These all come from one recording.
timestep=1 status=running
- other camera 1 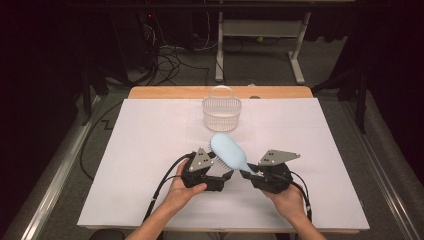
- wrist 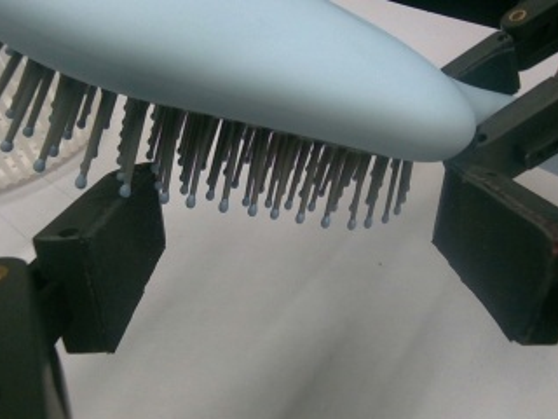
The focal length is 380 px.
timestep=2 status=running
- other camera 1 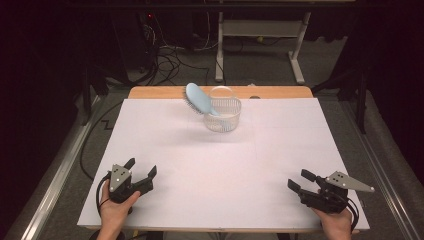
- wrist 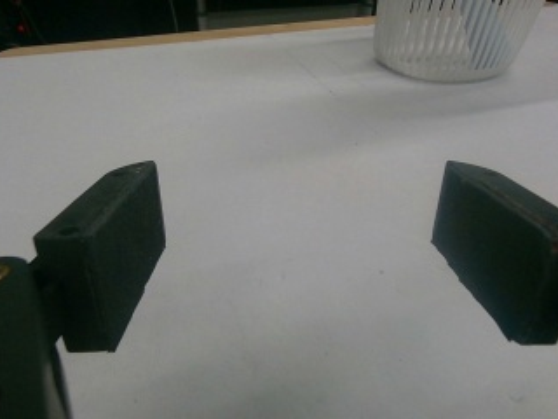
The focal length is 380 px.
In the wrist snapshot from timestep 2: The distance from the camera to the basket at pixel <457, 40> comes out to 288 mm.
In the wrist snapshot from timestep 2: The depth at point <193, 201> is 193 mm.
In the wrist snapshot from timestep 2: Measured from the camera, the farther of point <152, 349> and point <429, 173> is point <429, 173>.
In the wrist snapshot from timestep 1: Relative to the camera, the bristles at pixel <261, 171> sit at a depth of 86 mm.
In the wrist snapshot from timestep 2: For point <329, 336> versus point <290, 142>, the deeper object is point <290, 142>.
